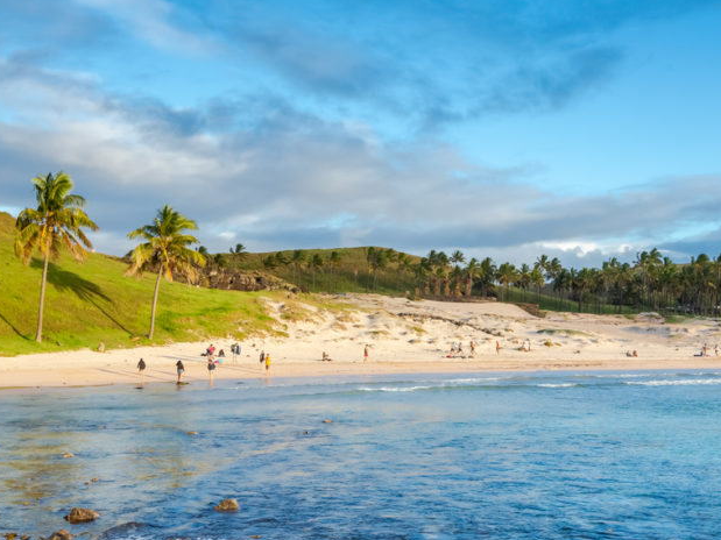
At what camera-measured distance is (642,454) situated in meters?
25.9

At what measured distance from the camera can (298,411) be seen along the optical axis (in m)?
40.8

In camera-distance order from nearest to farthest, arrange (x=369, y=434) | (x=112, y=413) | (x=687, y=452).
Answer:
(x=687, y=452)
(x=369, y=434)
(x=112, y=413)

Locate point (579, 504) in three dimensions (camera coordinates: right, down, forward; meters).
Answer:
(6.10, 6.57, 18.25)

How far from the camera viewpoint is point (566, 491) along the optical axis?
1983cm

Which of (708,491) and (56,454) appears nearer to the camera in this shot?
(708,491)

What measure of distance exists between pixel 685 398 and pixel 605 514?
35152 millimetres

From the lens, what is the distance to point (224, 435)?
31677mm

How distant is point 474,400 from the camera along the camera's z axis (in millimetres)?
47077

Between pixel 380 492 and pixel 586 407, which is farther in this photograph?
pixel 586 407

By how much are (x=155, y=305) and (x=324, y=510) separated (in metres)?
61.5

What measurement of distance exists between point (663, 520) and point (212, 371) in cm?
4979

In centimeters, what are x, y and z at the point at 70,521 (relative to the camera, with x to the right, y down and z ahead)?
(-699, 619, 1749)

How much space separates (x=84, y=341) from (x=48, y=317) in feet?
15.0

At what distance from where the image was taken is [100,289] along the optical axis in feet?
271

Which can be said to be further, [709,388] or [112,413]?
[709,388]

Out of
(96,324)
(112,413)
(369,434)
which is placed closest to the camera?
(369,434)

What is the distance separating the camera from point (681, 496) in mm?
18935

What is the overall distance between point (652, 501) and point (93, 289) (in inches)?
2905

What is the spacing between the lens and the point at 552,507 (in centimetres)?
1801

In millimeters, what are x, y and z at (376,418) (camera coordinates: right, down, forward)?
(950, 8239, 37732)

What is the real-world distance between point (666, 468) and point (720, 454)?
435 centimetres

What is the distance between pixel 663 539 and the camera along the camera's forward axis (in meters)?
14.9
